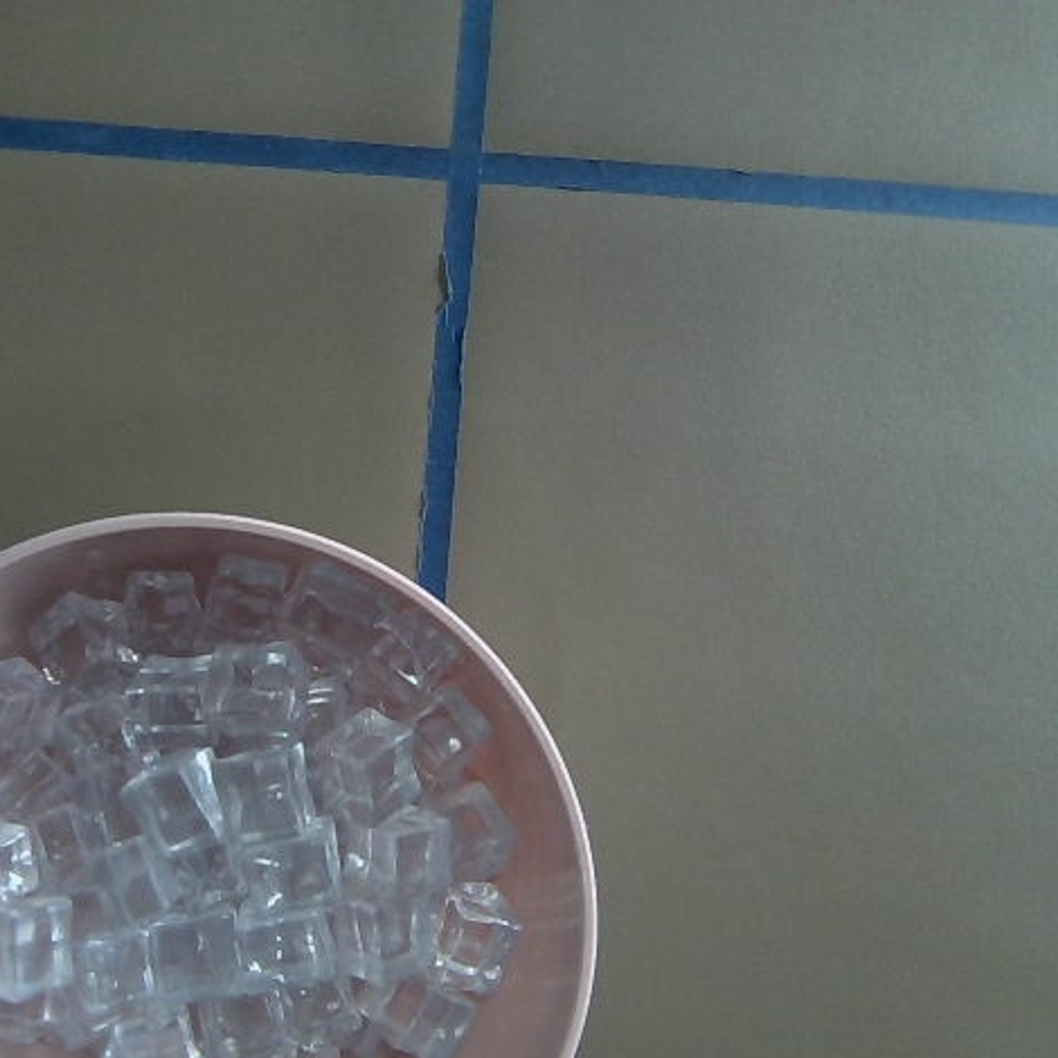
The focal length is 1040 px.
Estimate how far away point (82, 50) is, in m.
0.339
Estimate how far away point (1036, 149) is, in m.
0.340
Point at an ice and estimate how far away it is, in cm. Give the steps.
Position in the image: (467, 933)
Endpoints: (442, 898), (498, 980)
Apparent span = sqrt((498 - 442)^2 + (980 - 898)^2) = 99 px
Physical span: about 2.9 cm
Depth = focal length * physical span / apparent span = 1040 * 2.9 / 99 = 30.5 cm
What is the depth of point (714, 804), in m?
0.352
